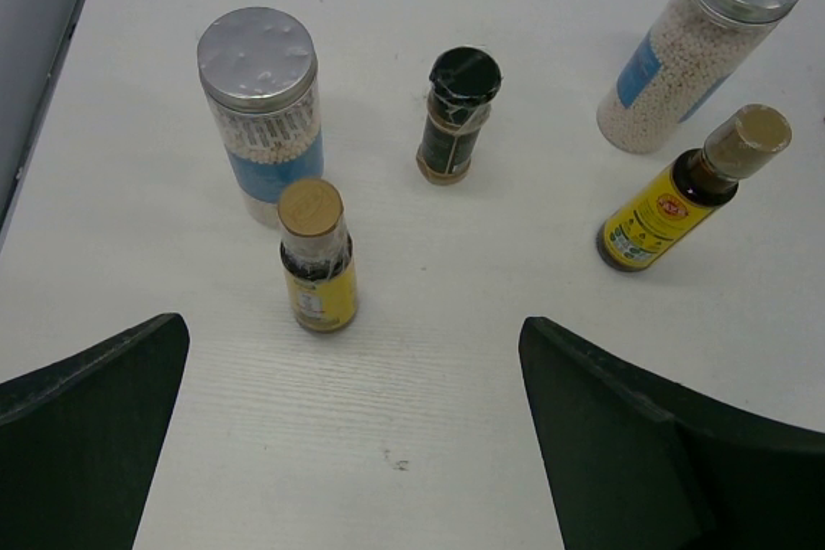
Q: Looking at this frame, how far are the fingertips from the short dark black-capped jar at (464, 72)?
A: Around 219 millimetres to the short dark black-capped jar at (464, 72).
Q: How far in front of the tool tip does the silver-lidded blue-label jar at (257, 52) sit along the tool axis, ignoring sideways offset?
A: Close to 166 millimetres.
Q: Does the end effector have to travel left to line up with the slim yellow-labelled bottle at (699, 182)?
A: no
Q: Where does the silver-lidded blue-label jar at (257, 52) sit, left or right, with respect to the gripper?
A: Left, judging by the image.
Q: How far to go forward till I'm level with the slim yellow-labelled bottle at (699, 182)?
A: 140 millimetres.
